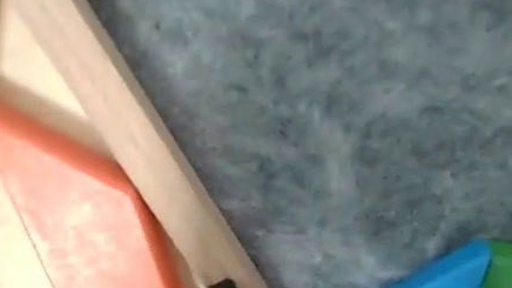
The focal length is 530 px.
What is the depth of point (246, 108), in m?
0.107
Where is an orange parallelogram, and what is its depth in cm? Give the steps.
Position in the image: (86, 225)
Edge pixels: (26, 232), (124, 172)
Size in the image = √((124 − 26)² + (232 − 172)²) = 115 px
True size ≈ 2.6 cm
Distance = focal length × true size ÷ size in the image = 530 × 2.6 ÷ 115 = 12.0 cm
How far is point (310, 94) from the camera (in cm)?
10.5
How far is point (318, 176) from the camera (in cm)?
11.2
